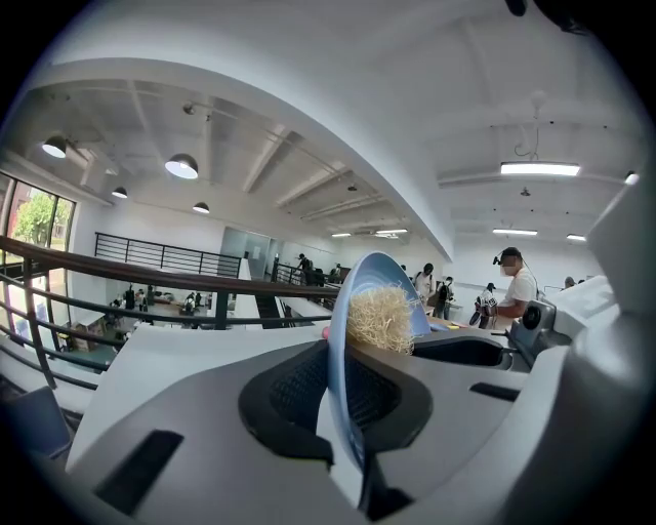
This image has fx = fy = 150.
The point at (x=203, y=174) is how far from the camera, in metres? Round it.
Somewhere near 3.9 m.
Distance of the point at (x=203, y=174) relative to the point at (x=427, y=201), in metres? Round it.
Straight line: 6.4 m.
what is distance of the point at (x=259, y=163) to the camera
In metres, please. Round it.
About 3.6 m from the camera.
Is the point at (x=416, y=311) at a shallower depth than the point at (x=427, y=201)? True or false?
True
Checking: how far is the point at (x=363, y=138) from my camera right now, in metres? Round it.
1.2 m, roughly.
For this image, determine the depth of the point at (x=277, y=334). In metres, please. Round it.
Roughly 0.8 m from the viewpoint.
